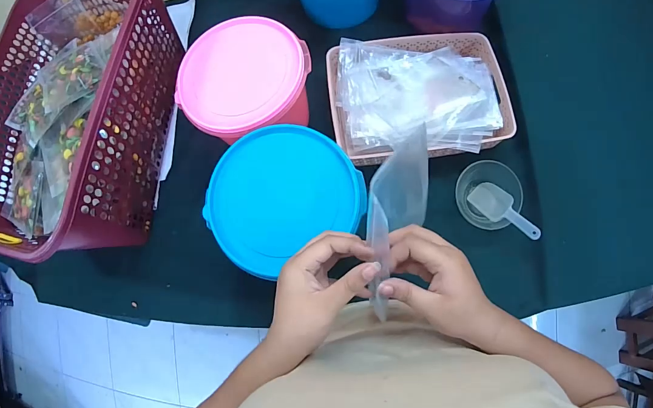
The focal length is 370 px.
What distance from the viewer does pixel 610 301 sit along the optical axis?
1.210 m

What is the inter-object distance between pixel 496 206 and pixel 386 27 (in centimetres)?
51.4

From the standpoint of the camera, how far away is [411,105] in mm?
638

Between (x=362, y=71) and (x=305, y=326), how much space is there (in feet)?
1.604

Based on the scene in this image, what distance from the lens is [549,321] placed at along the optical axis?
127.6 centimetres

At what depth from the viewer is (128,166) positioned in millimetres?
572

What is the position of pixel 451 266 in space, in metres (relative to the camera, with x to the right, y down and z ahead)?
(0.108, 0.056, 0.308)

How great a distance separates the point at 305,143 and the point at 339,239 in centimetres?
20.6

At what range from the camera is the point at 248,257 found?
0.482m

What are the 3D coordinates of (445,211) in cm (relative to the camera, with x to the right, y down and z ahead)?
(24.4, 1.8, 74.3)

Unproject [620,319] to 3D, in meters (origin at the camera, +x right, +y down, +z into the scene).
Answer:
(1.267, 0.534, 1.191)

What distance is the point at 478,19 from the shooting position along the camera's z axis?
64.8 cm

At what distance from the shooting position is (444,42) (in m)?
0.662

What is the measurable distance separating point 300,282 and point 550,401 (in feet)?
0.747

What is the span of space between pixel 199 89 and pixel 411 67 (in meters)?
0.394

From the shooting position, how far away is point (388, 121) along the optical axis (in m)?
0.626

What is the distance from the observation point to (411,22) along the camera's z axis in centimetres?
69.6
